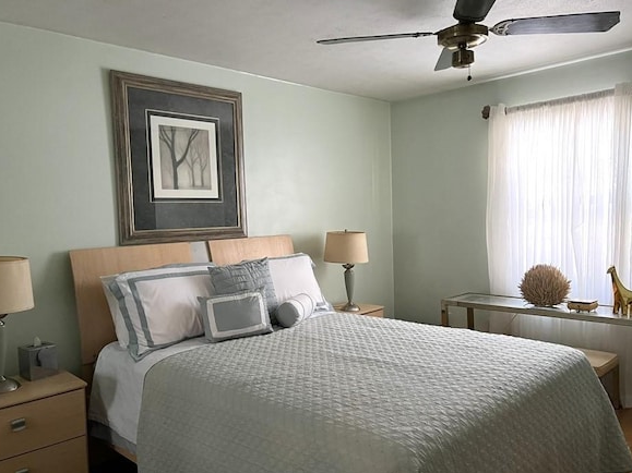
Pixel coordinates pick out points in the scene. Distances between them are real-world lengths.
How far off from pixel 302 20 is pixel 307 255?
5.72 feet

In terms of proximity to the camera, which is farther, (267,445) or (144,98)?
(144,98)

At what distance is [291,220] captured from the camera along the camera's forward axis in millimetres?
4216

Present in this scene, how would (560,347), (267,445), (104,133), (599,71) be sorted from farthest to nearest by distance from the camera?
(599,71), (104,133), (560,347), (267,445)

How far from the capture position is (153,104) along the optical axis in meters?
3.33

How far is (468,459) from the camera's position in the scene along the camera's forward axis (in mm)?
1706

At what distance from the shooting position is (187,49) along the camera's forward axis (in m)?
3.26

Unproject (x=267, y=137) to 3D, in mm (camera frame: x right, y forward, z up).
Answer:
(-373, 4030, 770)

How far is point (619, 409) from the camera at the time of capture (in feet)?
11.5

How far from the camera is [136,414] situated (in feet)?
8.26

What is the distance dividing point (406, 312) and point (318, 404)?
10.9ft

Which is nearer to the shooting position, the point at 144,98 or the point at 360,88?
the point at 144,98

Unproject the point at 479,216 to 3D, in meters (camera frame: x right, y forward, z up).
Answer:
(1.43, 4.46, 0.18)

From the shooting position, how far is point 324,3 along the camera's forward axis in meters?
2.56

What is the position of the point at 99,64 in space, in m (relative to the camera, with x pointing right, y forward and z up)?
(-1.28, 3.10, 1.02)

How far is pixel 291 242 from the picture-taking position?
417 cm

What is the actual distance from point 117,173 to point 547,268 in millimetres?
3014

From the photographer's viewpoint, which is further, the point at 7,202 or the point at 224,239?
the point at 224,239

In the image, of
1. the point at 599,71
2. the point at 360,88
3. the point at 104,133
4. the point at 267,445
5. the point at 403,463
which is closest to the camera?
the point at 403,463

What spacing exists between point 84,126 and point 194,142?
73cm

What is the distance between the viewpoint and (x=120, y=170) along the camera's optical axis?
318 centimetres

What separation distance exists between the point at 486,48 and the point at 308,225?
1911mm

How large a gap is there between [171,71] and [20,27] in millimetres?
888
